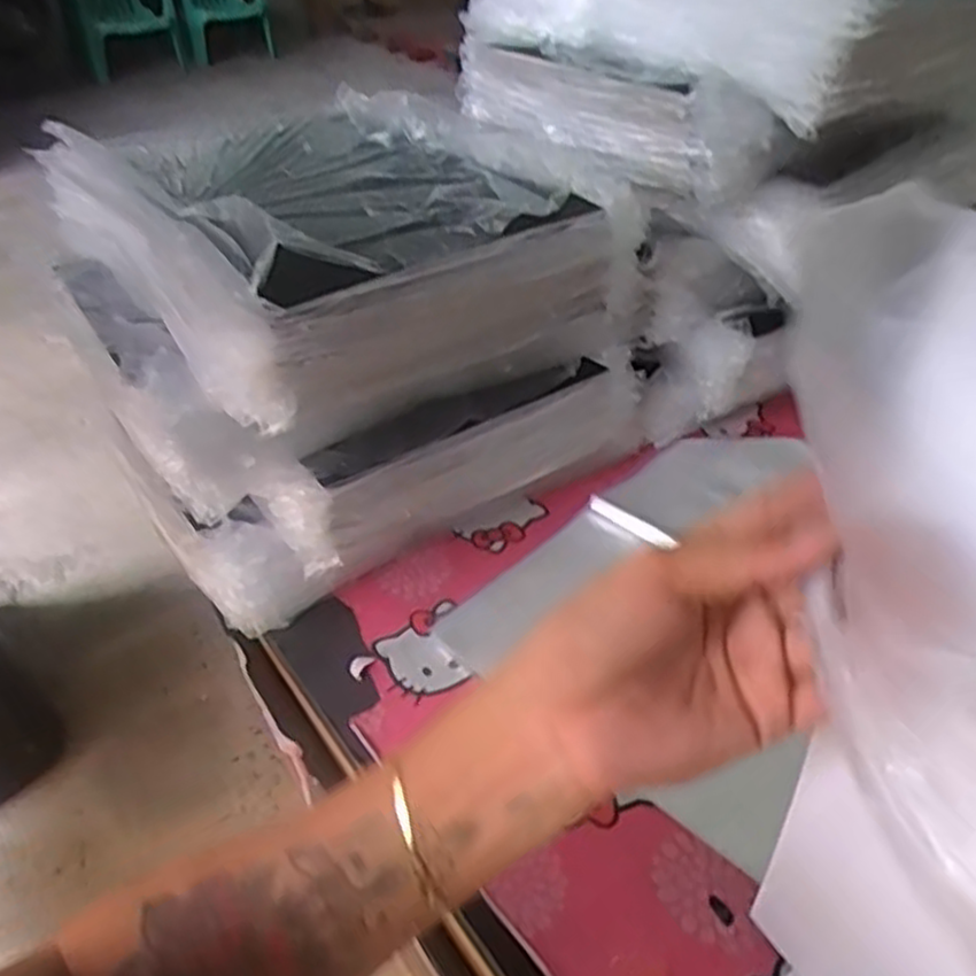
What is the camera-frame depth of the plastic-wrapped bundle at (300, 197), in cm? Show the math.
Edges: (110, 275), (608, 223)
Physical size across the view ≈ 38.4 cm
Apparent size = √((608 − 110)² + (275 − 223)²) = 501 px
Focal length ≈ 860 px
Distance from the camera = focal length × physical size / apparent size = 860 × 38.4 / 501 = 65.9 cm
